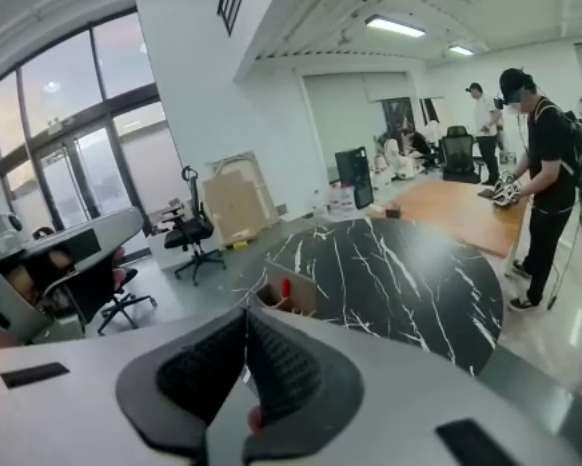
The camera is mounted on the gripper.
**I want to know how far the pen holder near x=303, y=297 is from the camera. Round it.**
approx. 0.4m

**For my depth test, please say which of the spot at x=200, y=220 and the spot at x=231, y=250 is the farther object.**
the spot at x=231, y=250

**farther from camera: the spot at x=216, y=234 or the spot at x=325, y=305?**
the spot at x=216, y=234

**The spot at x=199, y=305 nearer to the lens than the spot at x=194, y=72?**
yes

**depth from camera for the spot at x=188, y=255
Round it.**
approx. 2.6m

